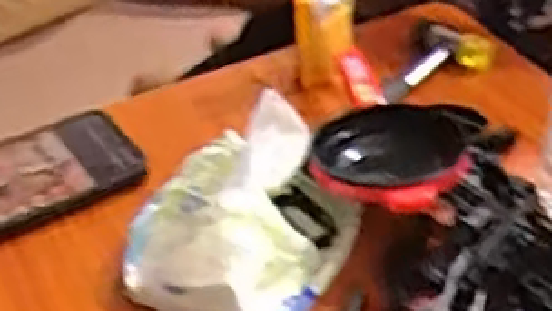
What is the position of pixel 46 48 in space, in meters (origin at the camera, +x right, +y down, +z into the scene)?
(-0.491, -0.231, 2.250)

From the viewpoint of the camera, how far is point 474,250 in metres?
0.563

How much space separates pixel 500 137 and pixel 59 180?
0.291 meters

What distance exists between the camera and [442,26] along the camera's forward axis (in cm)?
77.4

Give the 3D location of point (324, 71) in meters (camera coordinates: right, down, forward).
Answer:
(0.036, -0.062, 0.759)

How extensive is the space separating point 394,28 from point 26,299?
36.5cm

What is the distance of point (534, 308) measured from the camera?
0.546m

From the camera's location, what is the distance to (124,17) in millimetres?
2251

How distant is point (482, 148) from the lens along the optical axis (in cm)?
67.1

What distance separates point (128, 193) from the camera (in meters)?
0.655

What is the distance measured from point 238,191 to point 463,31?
260 millimetres

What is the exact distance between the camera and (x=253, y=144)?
1.908 ft

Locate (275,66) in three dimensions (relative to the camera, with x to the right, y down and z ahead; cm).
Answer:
(0.0, -6.8, 78.1)

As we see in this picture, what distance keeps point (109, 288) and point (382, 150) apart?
7.47 inches

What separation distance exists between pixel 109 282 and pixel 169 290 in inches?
1.90

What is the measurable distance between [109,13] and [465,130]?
1646mm

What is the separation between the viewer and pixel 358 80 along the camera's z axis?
0.682 m

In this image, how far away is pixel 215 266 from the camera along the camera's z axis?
57.2 cm
